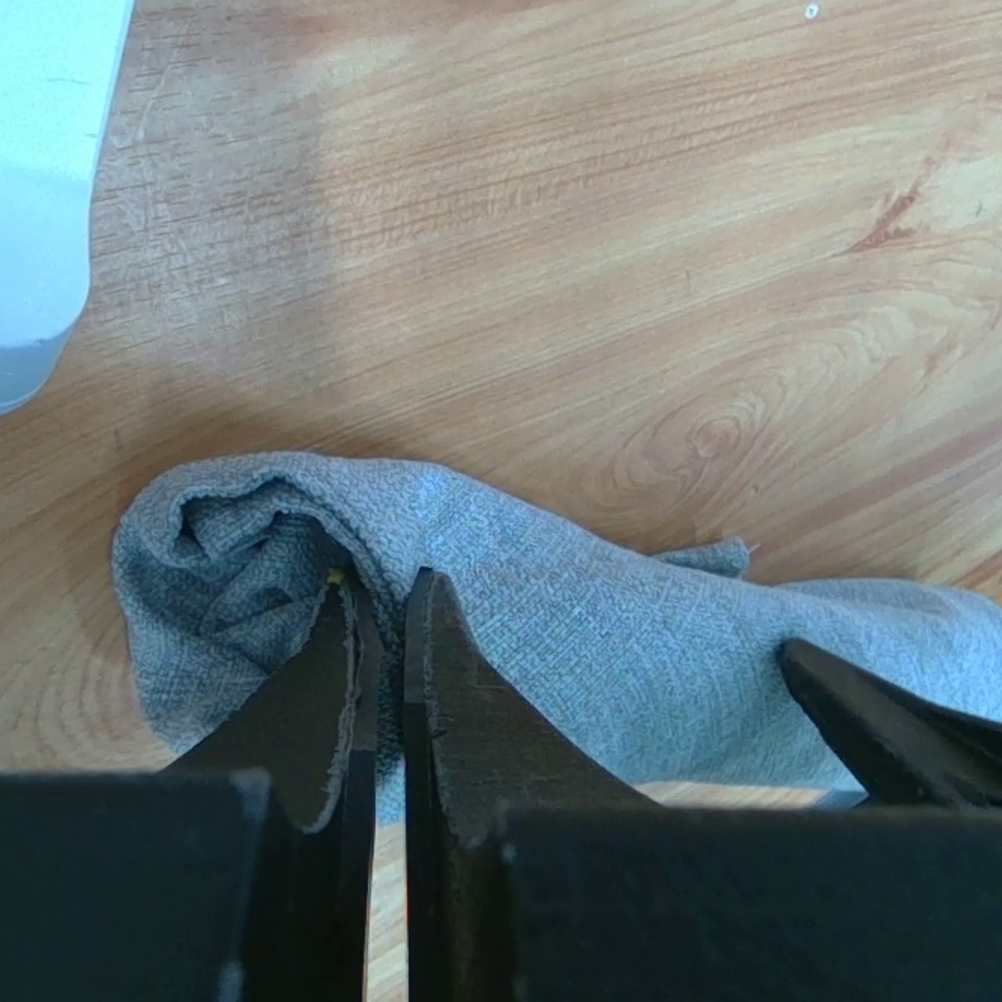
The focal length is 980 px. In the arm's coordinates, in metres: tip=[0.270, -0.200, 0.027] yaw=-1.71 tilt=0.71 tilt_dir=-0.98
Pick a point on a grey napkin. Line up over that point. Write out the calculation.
Grey napkin: pixel (630, 636)
Spot straight below the gripper: (327, 537)
Error right in the image ≈ 0.044 m
Error up in the image ≈ -0.018 m
Image right, in the arm's axes = (cos(yaw), sin(yaw)) = (cos(-1.71), sin(-1.71)) = (-0.139, -0.990)
Image up, in the arm's axes = (-sin(yaw), cos(yaw)) = (0.990, -0.139)
Move = error right * image right + error up * image up = 0.044 * (-0.139, -0.990) + (-0.018) * (0.990, -0.139) = (-0.024, -0.041) m
Goal = tip + move = (0.270, -0.200) + (-0.024, -0.041) = (0.246, -0.241) m
Distance to move = sqrt((-0.024)^2 + (-0.041)^2) = 0.048 m
Lined up to begin with (within 0.02 m)? 0.048 >= 0.02, so no
